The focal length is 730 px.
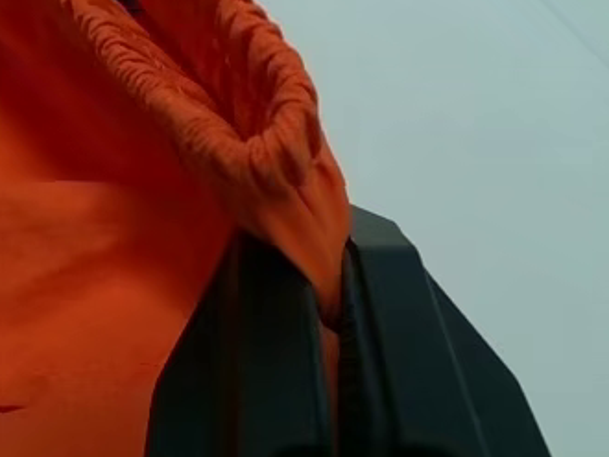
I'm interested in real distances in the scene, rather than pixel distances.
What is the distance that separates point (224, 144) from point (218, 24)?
0.73 inches

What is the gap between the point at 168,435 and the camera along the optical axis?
63mm

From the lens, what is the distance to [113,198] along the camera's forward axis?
11.8 centimetres

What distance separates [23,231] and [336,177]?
7.2 centimetres

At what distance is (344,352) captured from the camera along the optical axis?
0.234ft

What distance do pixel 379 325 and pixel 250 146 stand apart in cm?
2.1

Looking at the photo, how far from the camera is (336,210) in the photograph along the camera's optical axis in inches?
2.93

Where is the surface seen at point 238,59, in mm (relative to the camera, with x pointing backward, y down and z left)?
(-81, -19, 7)

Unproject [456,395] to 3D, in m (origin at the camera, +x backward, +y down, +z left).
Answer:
(-0.065, 0.014, -0.013)

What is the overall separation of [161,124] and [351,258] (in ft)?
0.082

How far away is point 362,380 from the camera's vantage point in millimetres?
67

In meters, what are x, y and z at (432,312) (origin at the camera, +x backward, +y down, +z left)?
(-0.070, 0.008, -0.012)

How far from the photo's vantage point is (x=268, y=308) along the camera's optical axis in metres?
0.068

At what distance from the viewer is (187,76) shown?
8.8 centimetres

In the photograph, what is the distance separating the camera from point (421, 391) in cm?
6.5

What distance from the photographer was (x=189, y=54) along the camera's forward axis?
8.8cm
